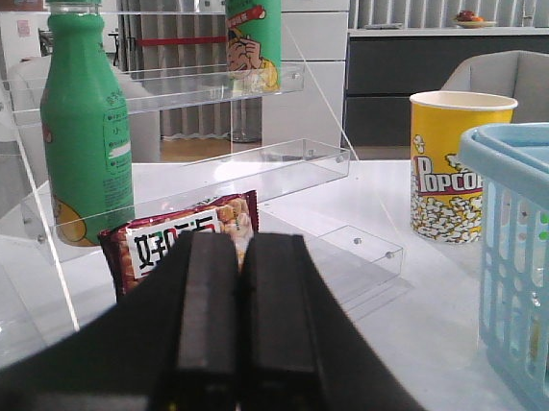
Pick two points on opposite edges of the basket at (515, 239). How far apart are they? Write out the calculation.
Physical size ≈ 20.2 cm
Edges: (503, 124), (503, 378)
Size in pixels = 378 - 124 = 254 px
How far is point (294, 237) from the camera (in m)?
0.108
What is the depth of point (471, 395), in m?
0.361
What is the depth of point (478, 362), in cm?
39.5
